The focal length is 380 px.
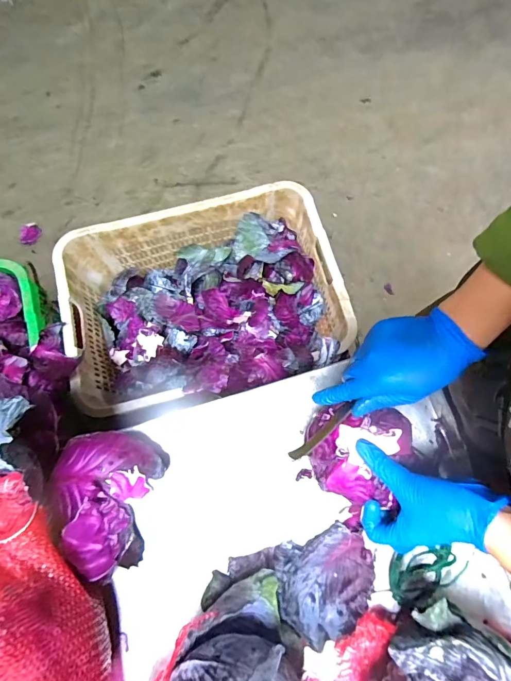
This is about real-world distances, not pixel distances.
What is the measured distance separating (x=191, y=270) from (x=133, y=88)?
1.273m

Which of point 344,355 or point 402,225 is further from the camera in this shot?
point 402,225

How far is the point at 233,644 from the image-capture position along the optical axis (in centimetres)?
39.6

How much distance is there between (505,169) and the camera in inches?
65.63

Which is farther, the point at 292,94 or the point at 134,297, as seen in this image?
the point at 292,94

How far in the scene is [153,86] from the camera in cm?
168.7

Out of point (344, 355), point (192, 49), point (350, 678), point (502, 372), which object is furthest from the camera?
point (192, 49)

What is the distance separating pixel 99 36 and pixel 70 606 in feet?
7.151

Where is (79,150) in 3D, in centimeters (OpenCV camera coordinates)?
(-72.1, -77.8, 156.2)

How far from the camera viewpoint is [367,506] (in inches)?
16.46

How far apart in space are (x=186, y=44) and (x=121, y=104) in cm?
43.4

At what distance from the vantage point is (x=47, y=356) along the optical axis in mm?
761

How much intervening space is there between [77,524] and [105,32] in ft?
6.936

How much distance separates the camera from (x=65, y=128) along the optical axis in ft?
5.236

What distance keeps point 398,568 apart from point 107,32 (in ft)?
7.452

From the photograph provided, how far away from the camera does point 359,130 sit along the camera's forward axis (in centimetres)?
161.5

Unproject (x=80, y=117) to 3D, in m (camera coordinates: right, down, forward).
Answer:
(-0.730, -0.927, 1.591)

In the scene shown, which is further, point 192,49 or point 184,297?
point 192,49

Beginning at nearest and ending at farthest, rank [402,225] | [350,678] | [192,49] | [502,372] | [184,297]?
[502,372]
[350,678]
[184,297]
[402,225]
[192,49]

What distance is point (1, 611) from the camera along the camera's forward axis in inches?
13.76

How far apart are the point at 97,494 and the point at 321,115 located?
5.315ft

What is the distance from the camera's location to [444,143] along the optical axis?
5.322 ft

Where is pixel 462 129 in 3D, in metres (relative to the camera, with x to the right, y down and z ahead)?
(0.891, -0.911, 1.648)
